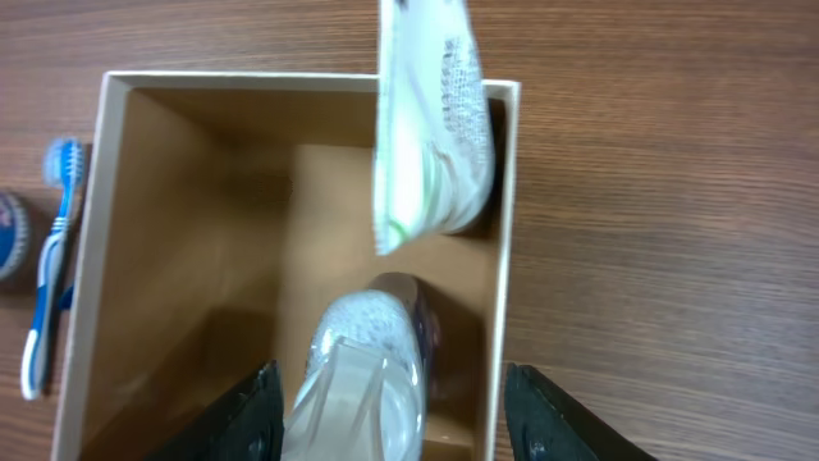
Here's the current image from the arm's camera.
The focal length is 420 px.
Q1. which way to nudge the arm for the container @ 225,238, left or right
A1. Left.

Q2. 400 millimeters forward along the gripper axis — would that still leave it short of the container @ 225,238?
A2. No.

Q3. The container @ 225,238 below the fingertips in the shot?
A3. No.

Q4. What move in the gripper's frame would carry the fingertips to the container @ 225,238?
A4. Left by 124 millimeters, down by 52 millimeters and forward by 181 millimeters.

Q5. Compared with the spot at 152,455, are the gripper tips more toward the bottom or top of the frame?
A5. Top.

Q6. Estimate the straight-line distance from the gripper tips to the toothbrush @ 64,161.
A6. 331 millimeters.

